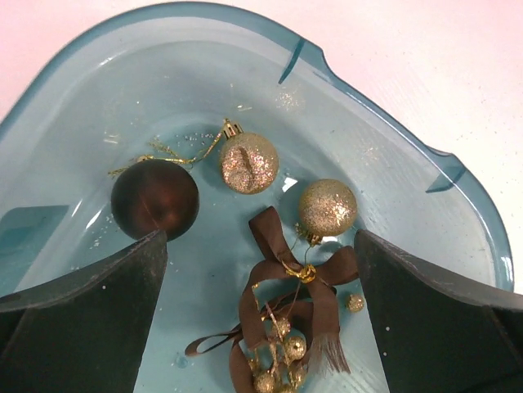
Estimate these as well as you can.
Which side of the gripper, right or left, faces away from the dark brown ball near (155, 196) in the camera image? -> right
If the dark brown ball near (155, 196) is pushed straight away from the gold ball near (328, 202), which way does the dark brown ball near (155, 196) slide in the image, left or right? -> left
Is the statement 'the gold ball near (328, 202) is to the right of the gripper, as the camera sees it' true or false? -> true
